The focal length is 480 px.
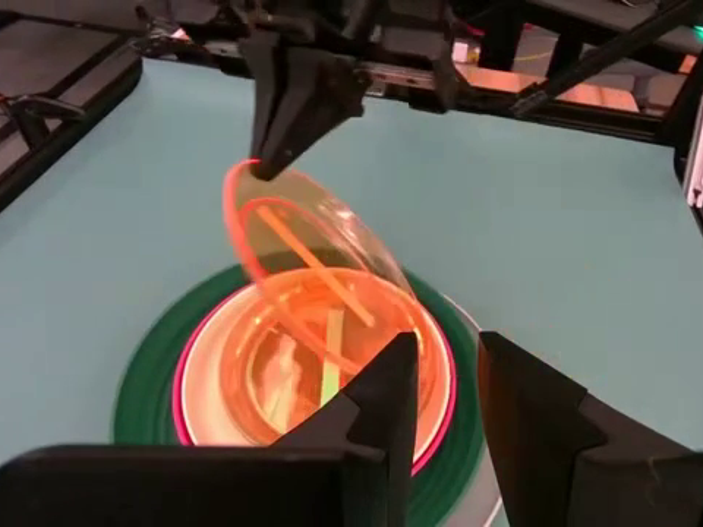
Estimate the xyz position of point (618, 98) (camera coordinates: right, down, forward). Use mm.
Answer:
(410, -253, 687)

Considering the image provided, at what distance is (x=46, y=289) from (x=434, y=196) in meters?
0.369

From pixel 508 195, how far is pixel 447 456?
0.321m

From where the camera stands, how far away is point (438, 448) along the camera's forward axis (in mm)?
299

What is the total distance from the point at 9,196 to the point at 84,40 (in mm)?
2464

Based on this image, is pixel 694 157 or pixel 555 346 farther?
pixel 694 157

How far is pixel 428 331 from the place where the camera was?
361 mm

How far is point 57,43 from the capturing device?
2.460 metres

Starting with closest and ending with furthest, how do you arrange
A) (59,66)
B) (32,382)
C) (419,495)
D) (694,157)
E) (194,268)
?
(419,495) → (32,382) → (194,268) → (694,157) → (59,66)

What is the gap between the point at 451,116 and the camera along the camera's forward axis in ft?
2.045

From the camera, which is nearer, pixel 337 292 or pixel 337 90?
pixel 337 90

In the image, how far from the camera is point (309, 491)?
3.6 cm

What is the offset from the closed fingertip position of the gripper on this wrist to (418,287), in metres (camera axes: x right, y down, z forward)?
(0.034, 0.000, 0.282)

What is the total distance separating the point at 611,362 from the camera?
1.244ft

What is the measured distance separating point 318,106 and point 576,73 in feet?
1.396

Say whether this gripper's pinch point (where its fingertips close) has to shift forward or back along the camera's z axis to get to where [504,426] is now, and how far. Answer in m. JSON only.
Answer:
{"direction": "back", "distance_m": 0.025}

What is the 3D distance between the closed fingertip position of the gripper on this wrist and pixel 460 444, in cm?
22.2

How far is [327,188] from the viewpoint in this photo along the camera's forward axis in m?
0.521

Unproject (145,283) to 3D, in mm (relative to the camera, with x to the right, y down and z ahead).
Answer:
(-176, 17, 429)

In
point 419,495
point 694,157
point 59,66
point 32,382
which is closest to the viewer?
point 419,495

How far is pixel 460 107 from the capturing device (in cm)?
62.9

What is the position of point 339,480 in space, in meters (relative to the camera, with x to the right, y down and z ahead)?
(-0.001, 0.016, 0.035)

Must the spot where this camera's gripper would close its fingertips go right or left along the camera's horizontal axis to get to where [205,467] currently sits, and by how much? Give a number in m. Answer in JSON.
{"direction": "left", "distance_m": 0.032}

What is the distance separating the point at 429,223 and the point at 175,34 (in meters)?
0.509

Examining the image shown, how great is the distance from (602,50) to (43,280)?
62.5 cm

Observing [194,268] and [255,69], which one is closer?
[255,69]

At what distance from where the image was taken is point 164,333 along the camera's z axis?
35.9 cm
